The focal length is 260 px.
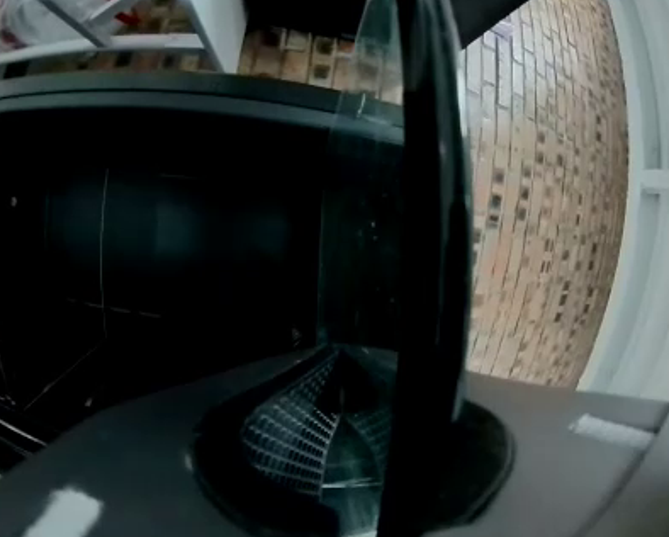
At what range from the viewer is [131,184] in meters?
0.400

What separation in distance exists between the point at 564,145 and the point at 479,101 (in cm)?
43.0

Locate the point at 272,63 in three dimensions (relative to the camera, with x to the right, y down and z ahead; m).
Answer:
(-0.146, -0.455, 0.456)

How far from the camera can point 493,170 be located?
623 mm

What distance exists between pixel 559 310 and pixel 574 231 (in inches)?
12.50

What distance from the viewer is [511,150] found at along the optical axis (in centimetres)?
61.7

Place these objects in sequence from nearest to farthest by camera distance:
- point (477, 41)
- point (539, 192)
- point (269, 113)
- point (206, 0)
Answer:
point (269, 113), point (206, 0), point (477, 41), point (539, 192)

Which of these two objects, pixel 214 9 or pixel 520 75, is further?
pixel 520 75

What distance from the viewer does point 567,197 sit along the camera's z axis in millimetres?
710

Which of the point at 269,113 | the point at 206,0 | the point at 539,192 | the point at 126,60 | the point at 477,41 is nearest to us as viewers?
the point at 269,113

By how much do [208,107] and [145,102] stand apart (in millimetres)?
51

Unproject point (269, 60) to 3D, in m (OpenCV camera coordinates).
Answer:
(-0.154, -0.463, 0.452)

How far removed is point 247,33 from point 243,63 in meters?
0.084

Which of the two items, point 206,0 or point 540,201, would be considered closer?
point 206,0

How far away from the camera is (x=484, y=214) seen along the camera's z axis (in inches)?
25.71

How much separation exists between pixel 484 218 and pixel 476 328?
0.350 metres

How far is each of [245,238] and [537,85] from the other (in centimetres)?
101.1

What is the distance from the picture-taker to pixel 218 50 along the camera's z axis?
0.309 meters

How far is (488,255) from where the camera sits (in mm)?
691

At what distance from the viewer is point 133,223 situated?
421 mm

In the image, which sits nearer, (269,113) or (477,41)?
(269,113)

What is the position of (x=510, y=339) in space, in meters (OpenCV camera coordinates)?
(0.615, 0.271, 0.808)

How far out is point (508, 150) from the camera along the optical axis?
2.017 ft
